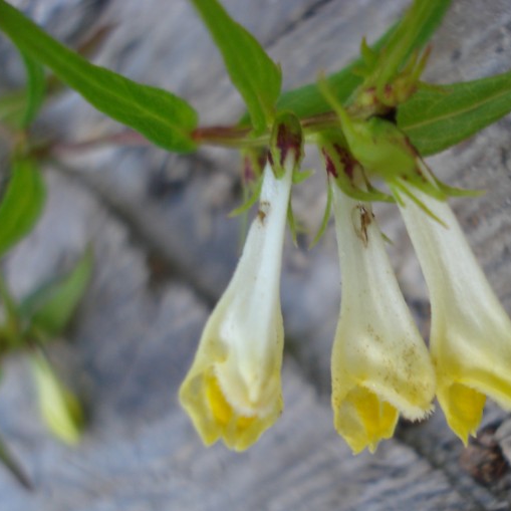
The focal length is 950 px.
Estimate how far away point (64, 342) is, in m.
0.08
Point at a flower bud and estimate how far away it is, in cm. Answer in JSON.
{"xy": [56, 403], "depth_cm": 7.8}
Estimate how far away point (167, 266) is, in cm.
7.7
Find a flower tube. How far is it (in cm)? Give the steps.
Location: (245, 326)
Edge pixels: (224, 441), (284, 128)
Span in pixels = √((284 - 224)² + (441 - 128)²) = 319 px
Real span ≈ 1.6 cm
Depth = focal length · real span / span in pixels = 950 · 1.6 / 319 = 4.8 cm
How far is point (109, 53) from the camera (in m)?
0.08
